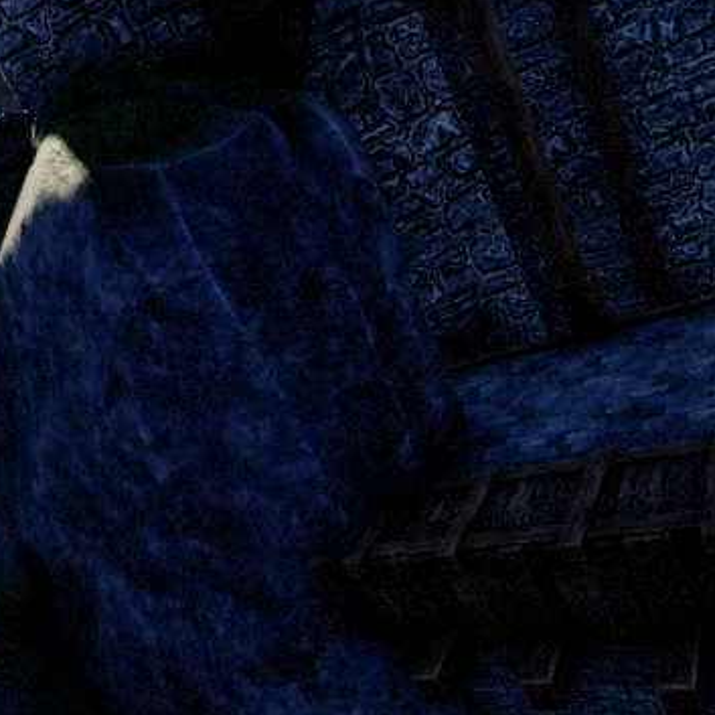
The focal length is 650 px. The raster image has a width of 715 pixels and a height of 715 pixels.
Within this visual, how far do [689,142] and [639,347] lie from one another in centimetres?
414

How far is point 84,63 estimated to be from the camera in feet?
30.7

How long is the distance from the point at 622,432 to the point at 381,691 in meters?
3.26

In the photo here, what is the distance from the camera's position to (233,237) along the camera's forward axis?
20.4 ft

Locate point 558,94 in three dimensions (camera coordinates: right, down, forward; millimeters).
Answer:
(2919, -3668, 9581)

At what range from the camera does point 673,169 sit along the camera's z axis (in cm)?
916

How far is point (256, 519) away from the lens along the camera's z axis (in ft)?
19.8

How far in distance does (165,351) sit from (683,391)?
15.1 ft

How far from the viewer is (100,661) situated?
23.7 ft

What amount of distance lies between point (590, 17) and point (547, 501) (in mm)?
7173

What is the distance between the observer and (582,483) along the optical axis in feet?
14.9

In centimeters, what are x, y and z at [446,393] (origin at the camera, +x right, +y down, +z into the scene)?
(92, 39, 643)

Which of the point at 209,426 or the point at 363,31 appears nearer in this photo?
the point at 209,426

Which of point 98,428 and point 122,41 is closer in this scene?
point 98,428

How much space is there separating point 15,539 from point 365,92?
707 cm

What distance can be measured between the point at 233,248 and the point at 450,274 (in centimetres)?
432

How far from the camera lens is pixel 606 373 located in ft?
20.4

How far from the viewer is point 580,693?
481 centimetres

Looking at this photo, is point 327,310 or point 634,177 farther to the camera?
point 634,177

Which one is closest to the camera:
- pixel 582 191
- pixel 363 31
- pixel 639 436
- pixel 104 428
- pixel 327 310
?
pixel 639 436

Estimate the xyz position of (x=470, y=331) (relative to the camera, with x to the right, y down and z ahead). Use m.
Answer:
(1.78, -0.36, 9.90)

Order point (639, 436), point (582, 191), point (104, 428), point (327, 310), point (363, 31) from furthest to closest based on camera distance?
point (582, 191)
point (363, 31)
point (104, 428)
point (327, 310)
point (639, 436)

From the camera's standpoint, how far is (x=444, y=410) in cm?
629
